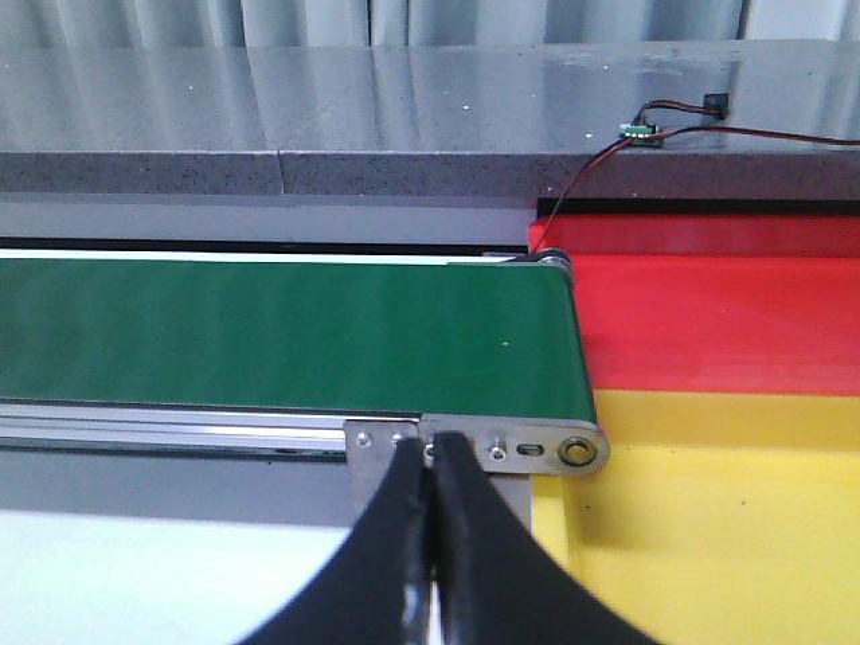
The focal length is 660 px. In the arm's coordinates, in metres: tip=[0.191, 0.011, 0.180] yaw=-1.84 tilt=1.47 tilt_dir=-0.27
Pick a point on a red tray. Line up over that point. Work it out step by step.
Red tray: at (727, 308)
Going straight down, the gripper lands: below the image
Gap right in the image ≈ 0.211 m
Gap up in the image ≈ 0.350 m
Image right, in the arm's axes = (cos(yaw), sin(yaw)) = (cos(-1.84), sin(-1.84)) = (-0.266, -0.964)
Image up, in the arm's axes = (-sin(yaw), cos(yaw)) = (0.964, -0.266)
Move = gap right * image right + gap up * image up = 0.211 * (-0.266, -0.964) + 0.350 * (0.964, -0.266) = (0.281, -0.297) m
Target = tip + move = (0.191, 0.011) + (0.281, -0.297) = (0.472, -0.286) m
Distance to move = sqrt(0.281^2 + (-0.297)^2) = 0.409 m
Already lined up (within 0.02 m)? 0.409 >= 0.02, so no
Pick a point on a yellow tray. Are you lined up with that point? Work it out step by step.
Yellow tray: at (727, 536)
Going straight down, the gripper lands: below the image
Gap right in the image ≈ 0.128 m
Gap up in the image ≈ 0.140 m
Image right, in the arm's axes = (cos(yaw), sin(yaw)) = (cos(-1.84), sin(-1.84)) = (-0.266, -0.964)
Image up, in the arm's axes = (-sin(yaw), cos(yaw)) = (0.964, -0.266)
Move = gap right * image right + gap up * image up = 0.128 * (-0.266, -0.964) + 0.140 * (0.964, -0.266) = (0.101, -0.161) m
Target = tip + move = (0.191, 0.011) + (0.101, -0.161) = (0.292, -0.150) m
Distance to move = sqrt(0.101^2 + (-0.161)^2) = 0.190 m
Lined up (within 0.02 m)? 0.190 >= 0.02, so no
